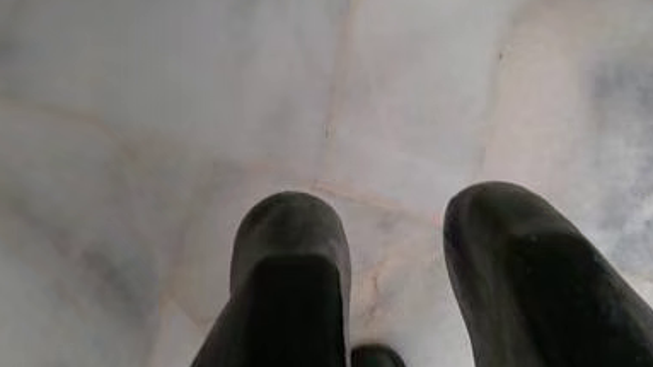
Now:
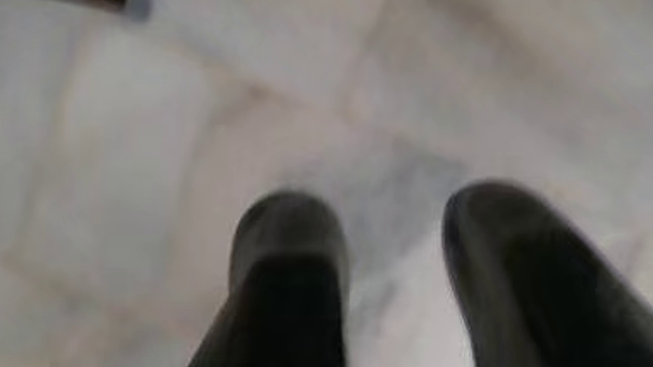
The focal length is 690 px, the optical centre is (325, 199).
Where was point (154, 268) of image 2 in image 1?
[470, 176]
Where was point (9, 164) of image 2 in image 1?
[301, 83]
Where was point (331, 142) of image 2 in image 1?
[646, 29]
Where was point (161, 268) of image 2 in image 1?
[478, 175]
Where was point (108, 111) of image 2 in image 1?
[401, 19]
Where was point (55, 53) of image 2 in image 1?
out of view
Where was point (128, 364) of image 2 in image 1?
hidden
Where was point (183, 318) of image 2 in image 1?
hidden
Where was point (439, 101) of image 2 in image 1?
out of view
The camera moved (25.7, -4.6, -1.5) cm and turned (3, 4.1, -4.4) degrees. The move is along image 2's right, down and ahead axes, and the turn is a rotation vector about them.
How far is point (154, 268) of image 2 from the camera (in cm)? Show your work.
In image 1: (470, 176)
Lens distortion: small
Without the rotation = (470, 176) rotated by (-3, -4.1, 4.4) degrees = (419, 221)
Parallax in x = 419 − 154 = 265 px
Pixels from centre = 419 − 325 = 94 px
Depth = (focal length × move right − pixels from centre × move ahead) ÷ parallax = (690 × 25.7 − 94 × (-1.5)) ÷ 265 = (17733 − (-141)) ÷ 265 = 17874 ÷ 265 = 67.4 cm
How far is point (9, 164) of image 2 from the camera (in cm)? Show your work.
In image 1: (301, 83)
Lens distortion: small
Without the rotation = (301, 83) rotated by (-3, -4.1, 4.4) degrees = (259, 116)
Parallax in x = 259 − 9 = 250 px
Pixels from centre = 259 − 325 = -66 px
Depth = (focal length × move right − pixels from centre × move ahead) ÷ parallax = (690 × 25.7 − (-66) × (-1.5)) ÷ 250 = (17733 − 99) ÷ 250 = 17634 ÷ 250 = 70.5 cm
